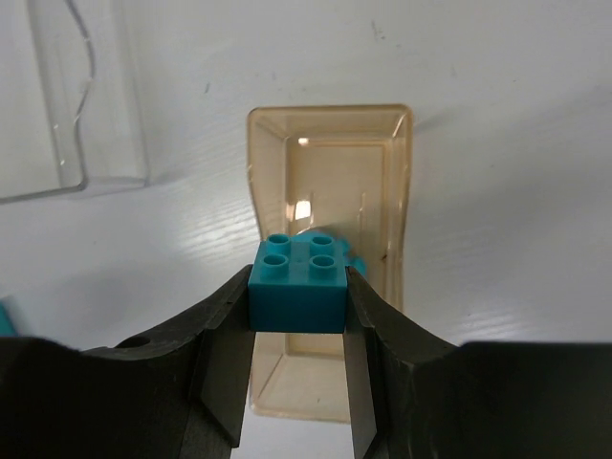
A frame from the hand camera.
[request] From this vantage point, how far off is the spot at pixel (134, 363) in cm? No need to be exact. Don't use digits.
[reply] Five centimetres.
[request] From where this photo was taken, how far away is the spot at pixel (518, 364) in cm? No need to be exact. Don't use digits.
[reply] Three centimetres.
[request] The spot at pixel (425, 156) to the spot at pixel (273, 136), how far in cm? No need to be exact. Don't use digits.
[reply] Nine centimetres.
[request] Is the spot at pixel (534, 94) nearer than 55 centimetres to the camera or not? True or false?
[reply] True.
[request] For this image, determine the depth of the spot at pixel (228, 43). (in cm) No need to be exact. Don't use digits.
[reply] Twenty-five centimetres.
[request] how far away is the spot at pixel (273, 136) from the camera in this shot
(in cm) No need to be exact. Don't use digits.
[reply] Twenty-two centimetres.
[request] From where this photo was taken, how far away is the spot at pixel (425, 156) in cm? No need to be exact. Don't use digits.
[reply] Twenty-four centimetres.
